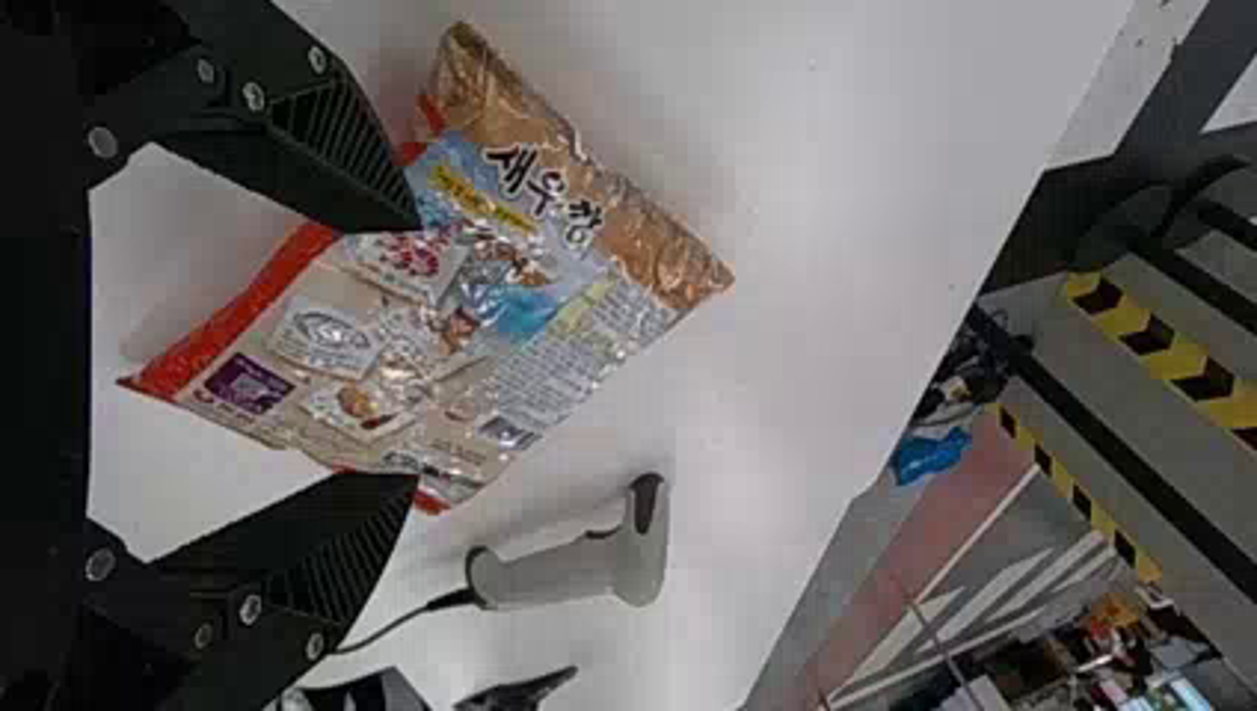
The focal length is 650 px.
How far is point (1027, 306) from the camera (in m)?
2.158
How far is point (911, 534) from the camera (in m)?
3.526
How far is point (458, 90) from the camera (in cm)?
22.3
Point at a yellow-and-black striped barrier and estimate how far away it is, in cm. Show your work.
Position in the image: (1172, 356)
Endpoints: (1155, 374), (1184, 337)
Span in the image = √((1184 - 1155)² + (374 - 337)²) = 47 px
Actual span ≈ 13.2 cm
Depth = focal length · actual span / span in the image = 650 · 13.2 / 47 = 182.6 cm
